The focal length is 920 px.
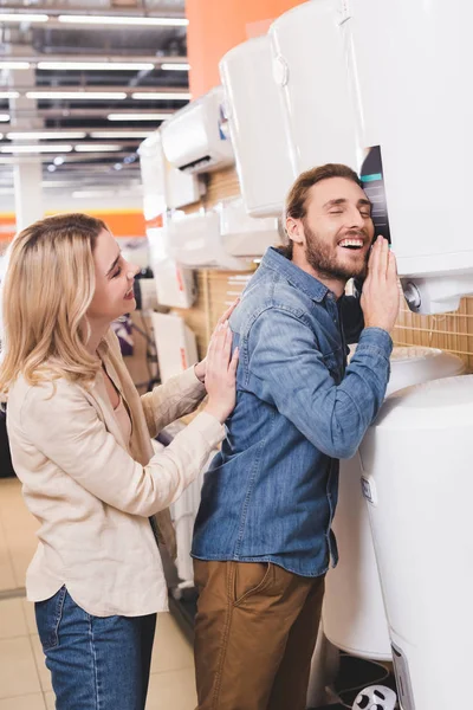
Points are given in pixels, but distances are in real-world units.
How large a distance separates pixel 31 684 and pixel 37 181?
1721 cm

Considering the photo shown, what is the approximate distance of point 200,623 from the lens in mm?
1830

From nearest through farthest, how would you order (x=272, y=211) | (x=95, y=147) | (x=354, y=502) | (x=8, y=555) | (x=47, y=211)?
(x=354, y=502) → (x=272, y=211) → (x=8, y=555) → (x=95, y=147) → (x=47, y=211)

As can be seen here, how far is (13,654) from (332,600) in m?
1.81

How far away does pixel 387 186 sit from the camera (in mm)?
1517

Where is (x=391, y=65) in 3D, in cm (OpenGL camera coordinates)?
(25, 46, -145)

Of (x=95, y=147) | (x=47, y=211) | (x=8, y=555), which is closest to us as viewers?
(x=8, y=555)

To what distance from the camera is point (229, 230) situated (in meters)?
3.26

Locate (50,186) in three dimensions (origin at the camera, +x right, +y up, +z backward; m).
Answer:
(-5.06, 4.58, -24.86)

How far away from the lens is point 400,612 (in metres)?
1.59

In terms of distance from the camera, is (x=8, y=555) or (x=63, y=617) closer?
(x=63, y=617)

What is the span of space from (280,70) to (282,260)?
52cm

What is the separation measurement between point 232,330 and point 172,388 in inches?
12.3

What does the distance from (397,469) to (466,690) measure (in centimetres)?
40

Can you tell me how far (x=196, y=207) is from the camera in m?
4.65

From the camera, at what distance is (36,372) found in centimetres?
157

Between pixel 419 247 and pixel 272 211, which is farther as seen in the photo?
pixel 272 211

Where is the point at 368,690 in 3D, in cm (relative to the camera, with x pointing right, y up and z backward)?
(29, -73, -199)

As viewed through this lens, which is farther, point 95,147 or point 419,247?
point 95,147

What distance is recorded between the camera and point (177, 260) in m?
4.28

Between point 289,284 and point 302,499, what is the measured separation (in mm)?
407

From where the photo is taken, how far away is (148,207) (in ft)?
17.4

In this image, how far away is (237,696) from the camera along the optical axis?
1.74 metres
